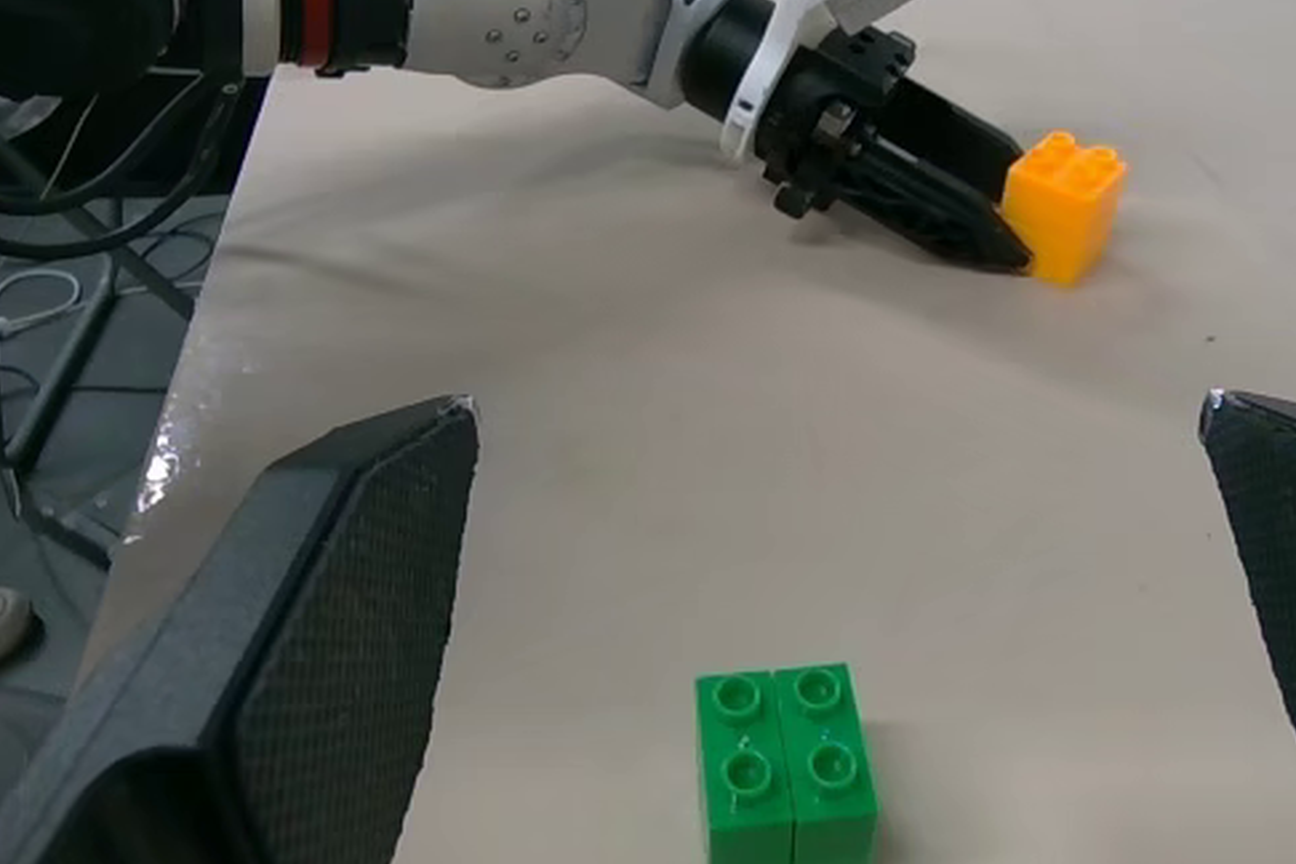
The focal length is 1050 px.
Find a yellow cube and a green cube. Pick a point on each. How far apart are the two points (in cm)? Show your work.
Yellow cube: at (1068, 209), depth: about 34.7 cm
Green cube: at (788, 782), depth: about 19.6 cm
Gap in the image plane: about 15.8 cm
Depth gap = 34.7 - 19.6 = 15.1 cm
Straight-line distance = sqrt(gap in the image plane^2 + depth gap^2) = sqrt(15.8^2 + 15.1^2) = 21.9 cm
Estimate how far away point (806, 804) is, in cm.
19.2
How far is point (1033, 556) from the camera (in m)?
0.28
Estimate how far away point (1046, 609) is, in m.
0.26
